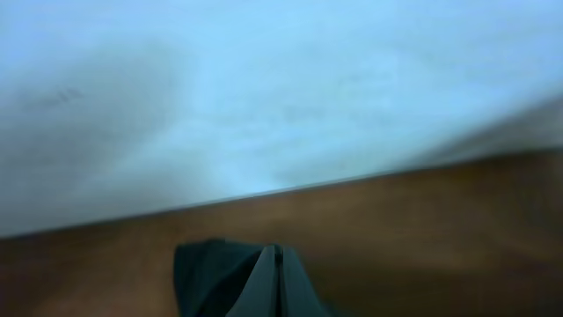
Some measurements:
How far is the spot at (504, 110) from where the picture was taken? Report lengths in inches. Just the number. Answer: 9
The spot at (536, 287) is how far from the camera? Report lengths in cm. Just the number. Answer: 24
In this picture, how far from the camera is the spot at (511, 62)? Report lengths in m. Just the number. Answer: 0.19
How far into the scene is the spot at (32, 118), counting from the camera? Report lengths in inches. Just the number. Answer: 7
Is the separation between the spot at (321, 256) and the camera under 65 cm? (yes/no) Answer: Yes
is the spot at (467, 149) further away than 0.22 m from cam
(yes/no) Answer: Yes
